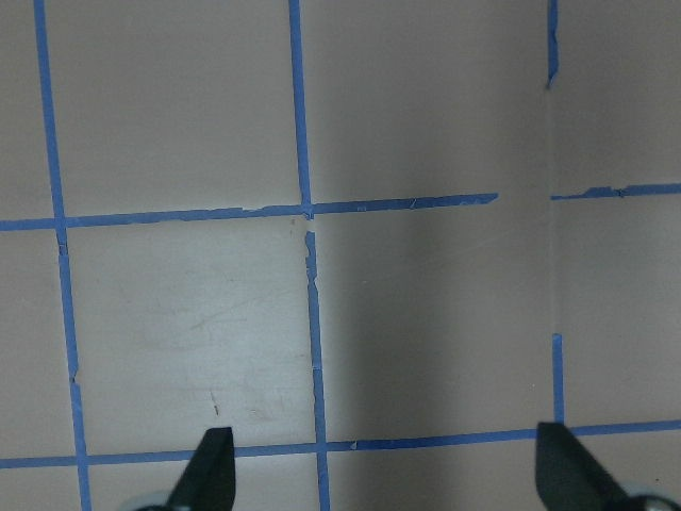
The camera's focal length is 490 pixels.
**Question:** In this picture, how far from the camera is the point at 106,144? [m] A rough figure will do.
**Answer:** Approximately 0.47 metres

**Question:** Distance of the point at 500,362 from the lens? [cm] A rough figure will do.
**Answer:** Approximately 49 centimetres

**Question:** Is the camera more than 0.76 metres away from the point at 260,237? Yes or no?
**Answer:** No

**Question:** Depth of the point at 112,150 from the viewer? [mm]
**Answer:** Approximately 469 millimetres

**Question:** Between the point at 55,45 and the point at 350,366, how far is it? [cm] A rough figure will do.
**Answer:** Approximately 42 centimetres

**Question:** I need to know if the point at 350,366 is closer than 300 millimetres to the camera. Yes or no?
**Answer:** No

